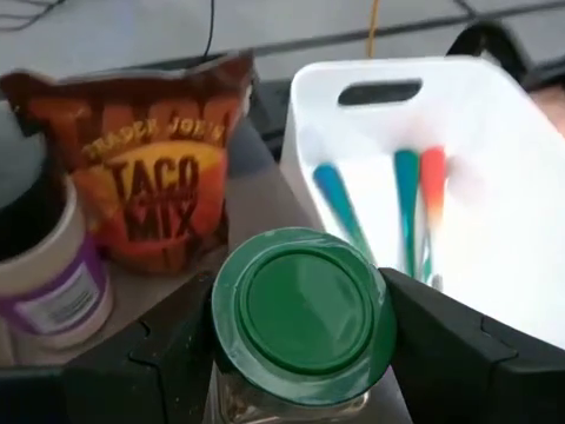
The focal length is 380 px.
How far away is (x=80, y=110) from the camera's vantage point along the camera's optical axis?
113 millimetres

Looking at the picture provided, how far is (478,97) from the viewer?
239 millimetres

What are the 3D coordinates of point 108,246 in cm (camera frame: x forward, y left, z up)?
(17.4, 8.2, -1.6)

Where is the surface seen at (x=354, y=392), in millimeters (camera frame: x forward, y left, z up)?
(81, -15, -38)

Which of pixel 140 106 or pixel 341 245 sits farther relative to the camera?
pixel 140 106

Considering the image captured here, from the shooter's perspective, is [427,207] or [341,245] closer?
[341,245]

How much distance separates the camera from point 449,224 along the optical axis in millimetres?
253

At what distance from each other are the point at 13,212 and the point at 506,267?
0.245 metres

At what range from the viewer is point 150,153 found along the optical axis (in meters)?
0.134

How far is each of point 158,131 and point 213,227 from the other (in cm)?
6.5

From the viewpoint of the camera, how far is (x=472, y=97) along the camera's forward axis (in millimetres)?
240

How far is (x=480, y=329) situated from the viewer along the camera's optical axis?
7.1 centimetres

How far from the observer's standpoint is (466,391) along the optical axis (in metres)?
0.067

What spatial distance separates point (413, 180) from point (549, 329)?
0.115 meters

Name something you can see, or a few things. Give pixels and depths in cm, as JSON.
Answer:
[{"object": "taco mix pouch", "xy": [155, 165], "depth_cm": 13.9}]

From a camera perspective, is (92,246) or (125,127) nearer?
(125,127)

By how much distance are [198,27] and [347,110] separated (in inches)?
67.10

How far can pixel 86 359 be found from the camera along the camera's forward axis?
0.190 feet
